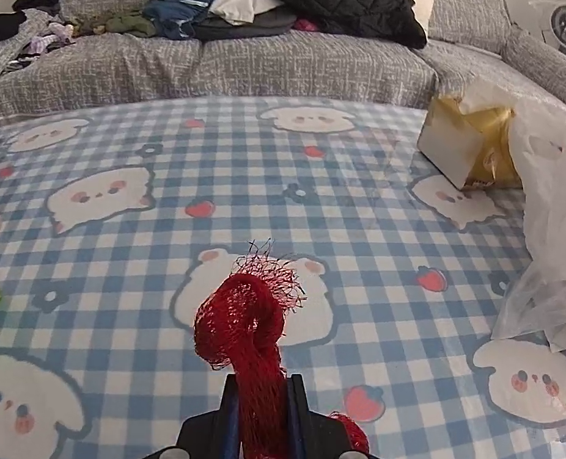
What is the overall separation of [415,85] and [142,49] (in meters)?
0.740

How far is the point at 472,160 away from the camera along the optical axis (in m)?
0.340

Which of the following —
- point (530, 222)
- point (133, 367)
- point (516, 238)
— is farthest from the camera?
point (516, 238)

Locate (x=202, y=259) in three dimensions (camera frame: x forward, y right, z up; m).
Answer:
(0.260, -0.056, -0.021)

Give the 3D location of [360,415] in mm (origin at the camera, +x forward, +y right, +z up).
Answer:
(183, 43, -99)

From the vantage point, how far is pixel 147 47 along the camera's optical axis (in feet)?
2.868

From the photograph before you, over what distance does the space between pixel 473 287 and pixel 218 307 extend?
22.3 centimetres

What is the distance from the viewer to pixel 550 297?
0.211 m

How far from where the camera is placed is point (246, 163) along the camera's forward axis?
0.357m

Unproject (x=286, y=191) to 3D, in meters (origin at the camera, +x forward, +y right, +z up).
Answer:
(0.328, 0.004, 0.033)

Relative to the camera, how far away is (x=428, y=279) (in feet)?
0.867

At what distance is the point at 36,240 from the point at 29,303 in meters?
0.068

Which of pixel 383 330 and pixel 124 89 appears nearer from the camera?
pixel 383 330

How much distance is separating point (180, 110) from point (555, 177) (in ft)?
1.340

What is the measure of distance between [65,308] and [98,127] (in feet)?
0.904

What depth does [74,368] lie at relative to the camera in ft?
0.611

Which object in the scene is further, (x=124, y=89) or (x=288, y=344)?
(x=124, y=89)

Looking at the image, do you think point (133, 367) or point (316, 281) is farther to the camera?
point (316, 281)

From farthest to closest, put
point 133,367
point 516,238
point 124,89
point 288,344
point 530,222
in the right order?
point 124,89
point 516,238
point 530,222
point 288,344
point 133,367

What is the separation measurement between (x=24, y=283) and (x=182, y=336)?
135 mm

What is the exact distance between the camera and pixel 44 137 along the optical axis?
0.399 metres

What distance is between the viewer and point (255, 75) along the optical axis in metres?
0.914

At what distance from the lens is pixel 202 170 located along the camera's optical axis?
13.54 inches
